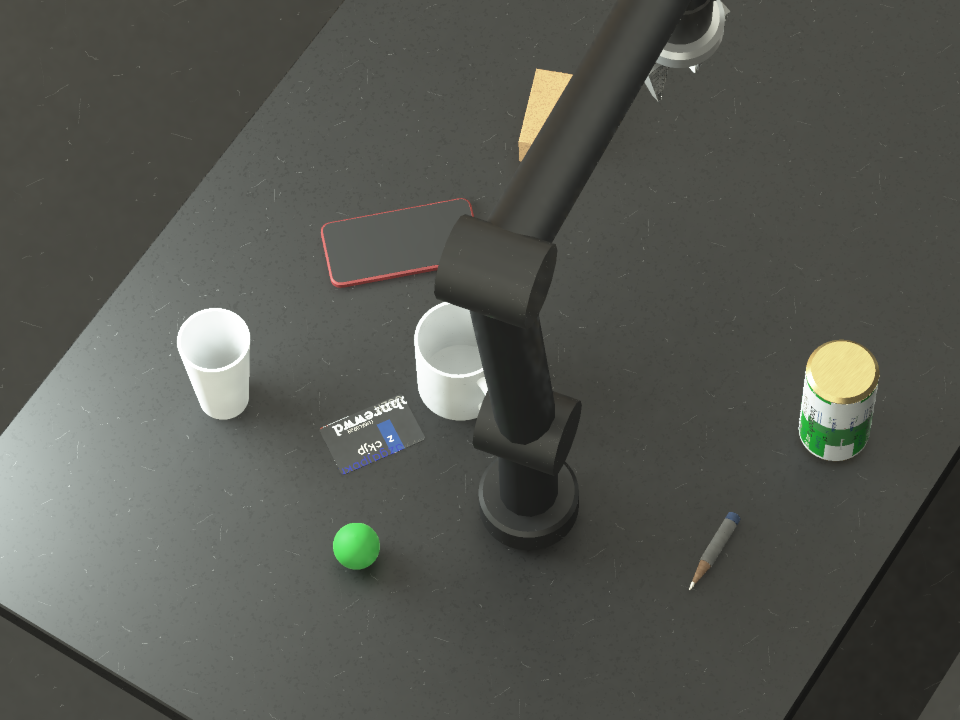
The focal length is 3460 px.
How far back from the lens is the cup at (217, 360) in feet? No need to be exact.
~11 feet.
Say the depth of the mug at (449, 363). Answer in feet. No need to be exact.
~11 feet.
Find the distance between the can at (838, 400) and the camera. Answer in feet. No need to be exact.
~10 feet.
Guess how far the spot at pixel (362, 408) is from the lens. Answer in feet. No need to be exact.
~11 feet.
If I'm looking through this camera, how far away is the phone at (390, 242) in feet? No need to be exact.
~11 feet.
